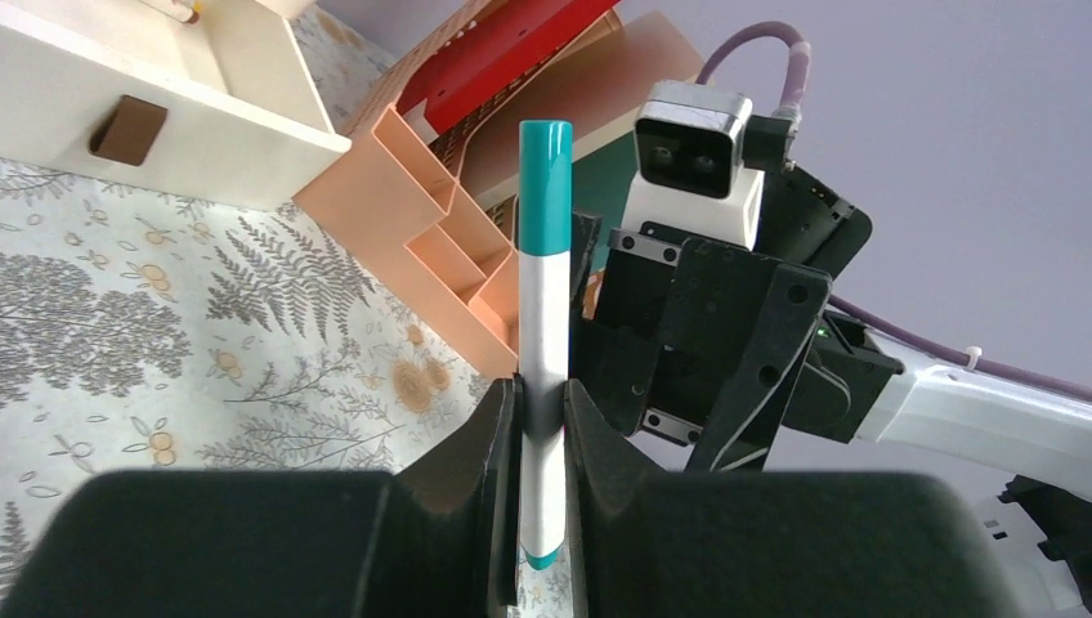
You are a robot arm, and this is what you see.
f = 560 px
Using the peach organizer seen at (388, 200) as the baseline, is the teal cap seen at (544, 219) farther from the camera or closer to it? closer
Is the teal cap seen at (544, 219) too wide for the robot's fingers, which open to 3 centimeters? no
